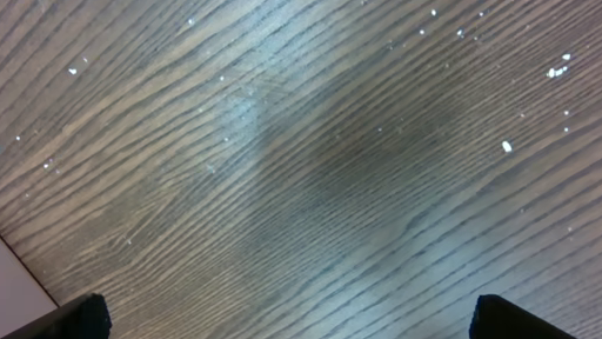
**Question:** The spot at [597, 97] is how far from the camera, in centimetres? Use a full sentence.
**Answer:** Looking through the camera, the spot at [597, 97] is about 20.9 centimetres away.

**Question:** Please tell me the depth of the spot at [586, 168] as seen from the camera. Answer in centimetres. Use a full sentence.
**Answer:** From where the picture was taken, the spot at [586, 168] is about 21.9 centimetres away.

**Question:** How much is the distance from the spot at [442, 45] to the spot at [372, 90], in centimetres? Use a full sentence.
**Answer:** Taking depth into account, the spot at [442, 45] and the spot at [372, 90] are 4.3 centimetres apart.

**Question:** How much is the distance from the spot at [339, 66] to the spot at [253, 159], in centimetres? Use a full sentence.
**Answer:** The distance from the spot at [339, 66] to the spot at [253, 159] is 7.2 centimetres.

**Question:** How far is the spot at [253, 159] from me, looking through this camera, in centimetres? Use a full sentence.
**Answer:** The range from the camera to the spot at [253, 159] is 22.7 centimetres.

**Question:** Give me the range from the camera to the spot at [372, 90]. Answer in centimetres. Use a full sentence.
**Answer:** The z-distance from the camera to the spot at [372, 90] is 21.4 centimetres.

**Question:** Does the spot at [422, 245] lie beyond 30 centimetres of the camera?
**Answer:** no

